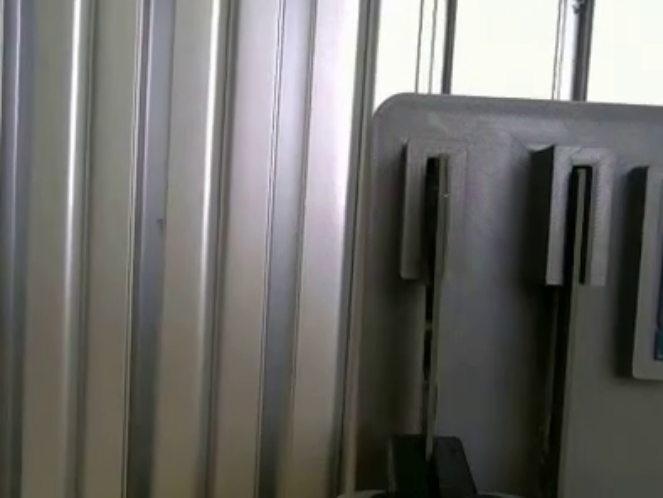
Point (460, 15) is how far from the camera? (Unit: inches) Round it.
That's 7 in.
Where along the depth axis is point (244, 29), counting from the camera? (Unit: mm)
The depth is 193 mm.
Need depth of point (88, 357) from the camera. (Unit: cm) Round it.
Roughly 20 cm.
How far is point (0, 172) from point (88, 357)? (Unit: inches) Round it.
I get 2 in.
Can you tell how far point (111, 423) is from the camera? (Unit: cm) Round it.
Approximately 20 cm.
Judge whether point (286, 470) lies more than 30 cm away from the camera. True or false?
false
